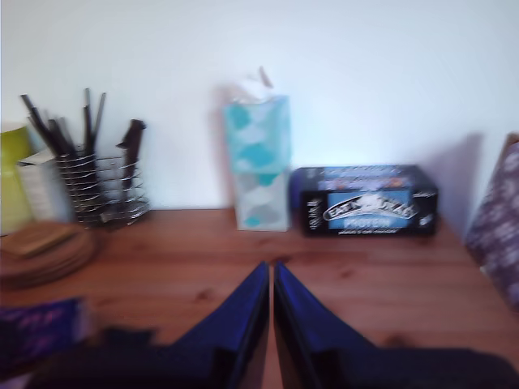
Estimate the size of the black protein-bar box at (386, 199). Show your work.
Real size ≈ 22.9 cm
Opposite edges: (300, 201), (437, 199)
Apparent size = √((437 − 300)² + (201 − 199)²) = 137 px
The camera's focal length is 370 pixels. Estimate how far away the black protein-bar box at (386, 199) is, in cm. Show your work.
Depth = focal length × real size / apparent size = 370 × 22.9 / 137 = 61.8 cm
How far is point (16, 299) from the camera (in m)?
0.564
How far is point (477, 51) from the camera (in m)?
0.649
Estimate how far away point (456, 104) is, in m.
0.689
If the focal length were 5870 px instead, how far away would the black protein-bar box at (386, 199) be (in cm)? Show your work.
Depth = focal length × real size / apparent size = 5870 × 22.9 / 137 = 981.2 cm
